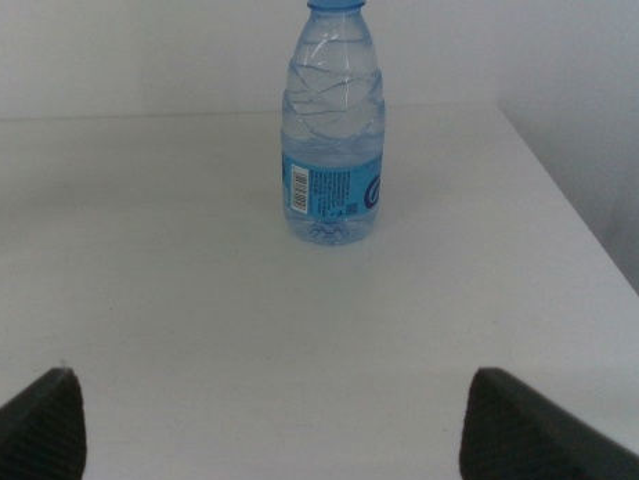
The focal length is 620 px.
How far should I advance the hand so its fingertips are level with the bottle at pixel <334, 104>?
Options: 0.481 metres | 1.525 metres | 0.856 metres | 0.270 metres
0.270 metres

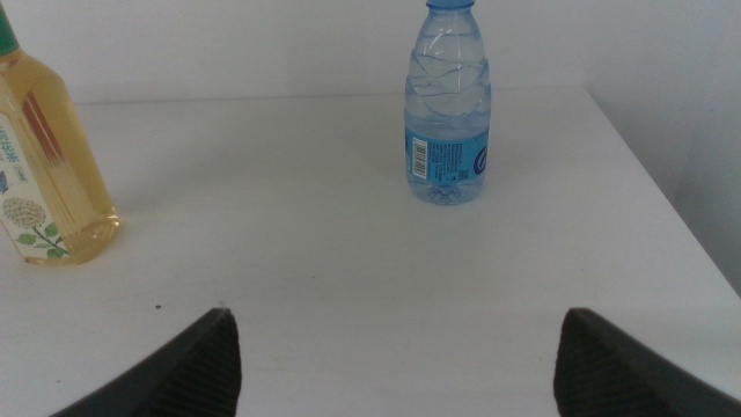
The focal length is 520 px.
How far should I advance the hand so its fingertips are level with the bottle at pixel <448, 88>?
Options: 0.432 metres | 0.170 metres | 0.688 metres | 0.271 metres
0.271 metres

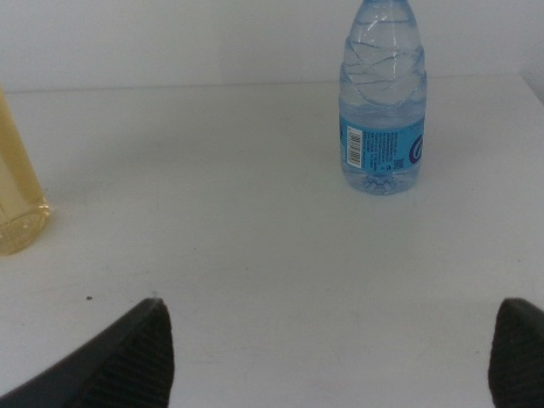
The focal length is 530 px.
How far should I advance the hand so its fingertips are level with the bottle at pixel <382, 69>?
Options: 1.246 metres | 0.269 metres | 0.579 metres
0.269 metres

